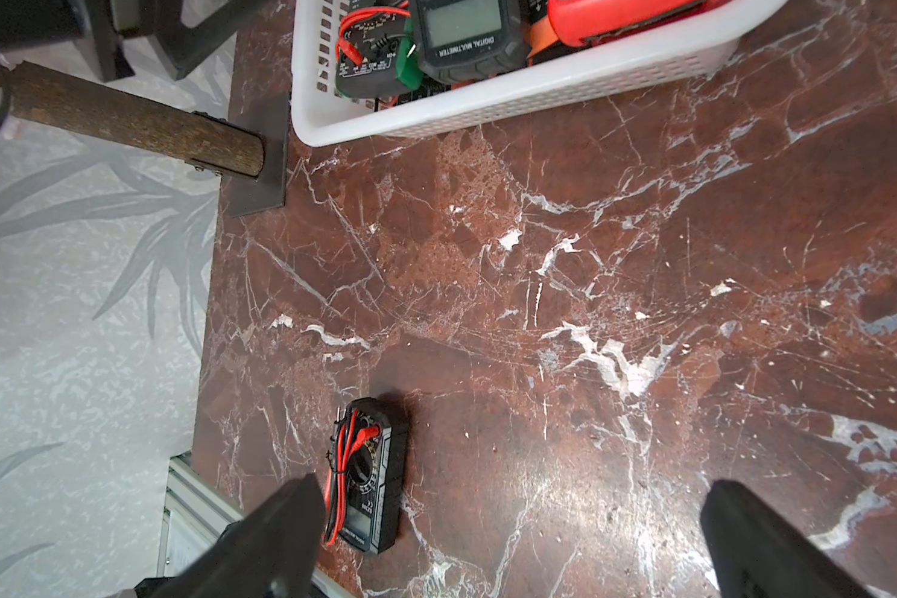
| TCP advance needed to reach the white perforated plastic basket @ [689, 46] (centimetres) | 12.7 |
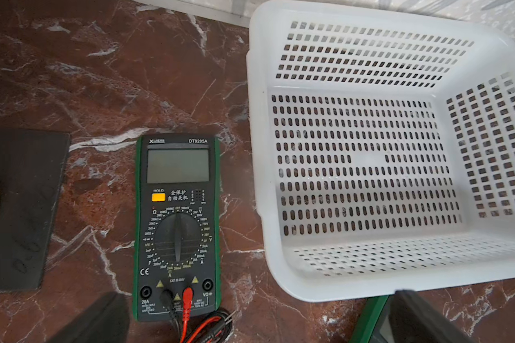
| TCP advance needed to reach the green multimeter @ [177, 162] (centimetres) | 19.3 |
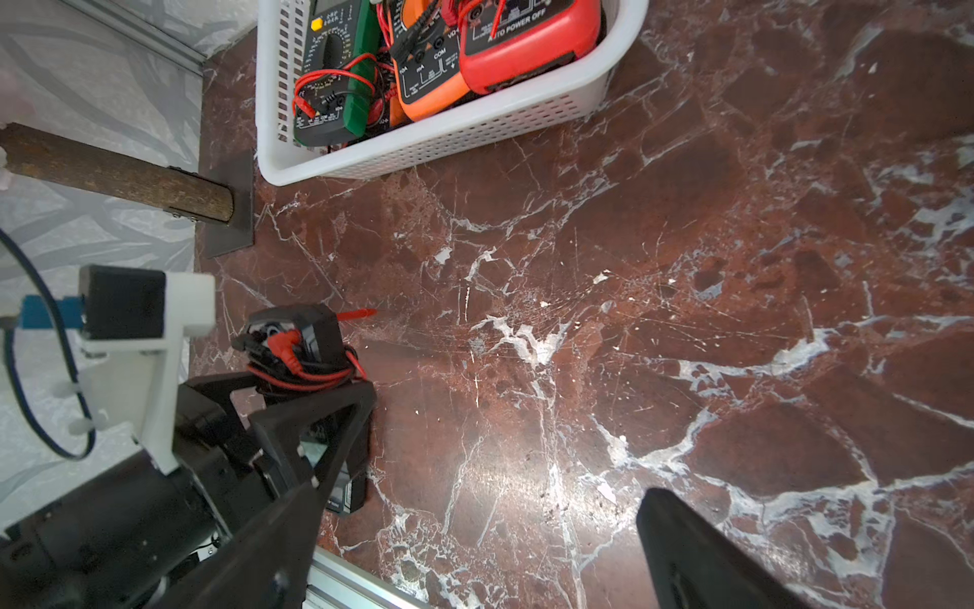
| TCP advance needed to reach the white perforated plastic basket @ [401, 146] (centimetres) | 21.4 |
